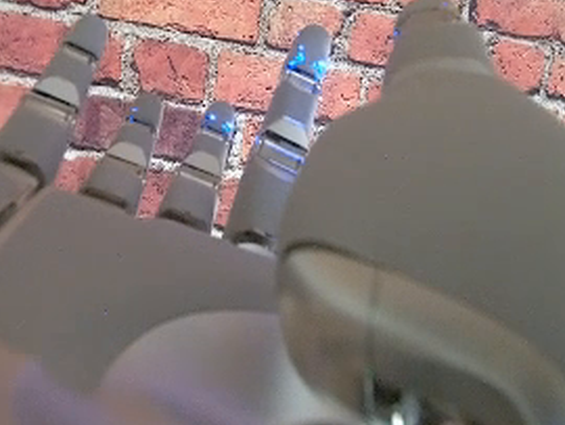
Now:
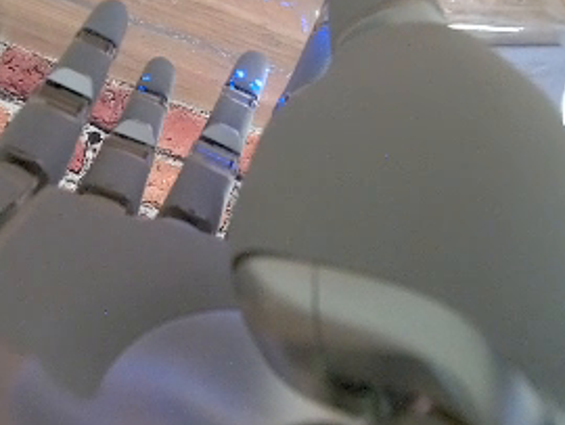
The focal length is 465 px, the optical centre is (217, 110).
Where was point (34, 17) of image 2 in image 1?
out of view
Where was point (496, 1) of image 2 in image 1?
out of view
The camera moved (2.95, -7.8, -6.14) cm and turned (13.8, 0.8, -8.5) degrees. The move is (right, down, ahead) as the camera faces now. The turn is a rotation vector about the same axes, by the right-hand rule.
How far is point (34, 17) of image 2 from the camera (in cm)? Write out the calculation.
In image 1: out of view, so can't triangulate
Estimated depth ≈ 42.1 cm
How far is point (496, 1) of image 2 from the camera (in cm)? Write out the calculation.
In image 1: out of view, so can't triangulate
Estimated depth ≈ 17.9 cm
